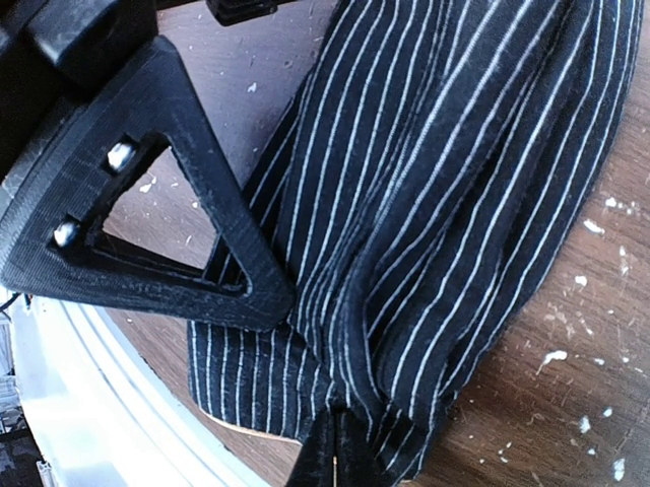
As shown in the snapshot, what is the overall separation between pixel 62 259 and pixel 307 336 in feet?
0.237

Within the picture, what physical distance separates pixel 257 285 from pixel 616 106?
111 mm

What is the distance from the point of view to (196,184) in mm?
77

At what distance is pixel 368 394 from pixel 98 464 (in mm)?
325

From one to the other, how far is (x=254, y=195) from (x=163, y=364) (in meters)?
0.113

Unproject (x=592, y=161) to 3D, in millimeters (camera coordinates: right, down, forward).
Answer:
(66, -20, 68)

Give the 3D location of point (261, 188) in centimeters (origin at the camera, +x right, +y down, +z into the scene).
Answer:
(-2.3, -1.8, 11.3)

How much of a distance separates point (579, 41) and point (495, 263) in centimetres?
6.4

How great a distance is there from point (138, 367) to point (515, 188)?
0.684 feet

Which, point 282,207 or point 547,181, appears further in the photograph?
point 282,207

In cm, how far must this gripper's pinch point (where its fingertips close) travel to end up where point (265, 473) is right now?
6.6

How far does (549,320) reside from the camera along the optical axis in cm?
7.8

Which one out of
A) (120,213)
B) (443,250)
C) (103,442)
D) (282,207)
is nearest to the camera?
(443,250)

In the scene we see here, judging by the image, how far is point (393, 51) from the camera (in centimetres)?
9.1

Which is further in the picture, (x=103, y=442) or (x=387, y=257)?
(x=103, y=442)

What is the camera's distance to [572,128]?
0.069 metres

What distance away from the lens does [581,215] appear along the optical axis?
74mm

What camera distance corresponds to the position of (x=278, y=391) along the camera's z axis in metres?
0.105

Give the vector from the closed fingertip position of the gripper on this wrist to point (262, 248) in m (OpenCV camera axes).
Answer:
(-0.020, -0.053, 0.002)

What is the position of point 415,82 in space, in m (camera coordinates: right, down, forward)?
(0.024, -0.045, 0.088)

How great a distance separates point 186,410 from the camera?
0.153 m

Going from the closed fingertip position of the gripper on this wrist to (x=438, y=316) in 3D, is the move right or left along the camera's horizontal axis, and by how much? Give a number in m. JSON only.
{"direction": "right", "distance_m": 0.026}

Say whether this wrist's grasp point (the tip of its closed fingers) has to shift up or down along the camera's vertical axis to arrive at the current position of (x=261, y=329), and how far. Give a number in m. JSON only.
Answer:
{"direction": "up", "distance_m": 0.028}

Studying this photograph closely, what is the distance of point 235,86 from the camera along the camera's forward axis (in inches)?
5.31

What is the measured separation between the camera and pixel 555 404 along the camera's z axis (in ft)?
0.246

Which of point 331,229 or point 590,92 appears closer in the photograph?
point 590,92

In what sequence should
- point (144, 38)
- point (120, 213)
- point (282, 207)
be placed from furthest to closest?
point (120, 213) → point (282, 207) → point (144, 38)
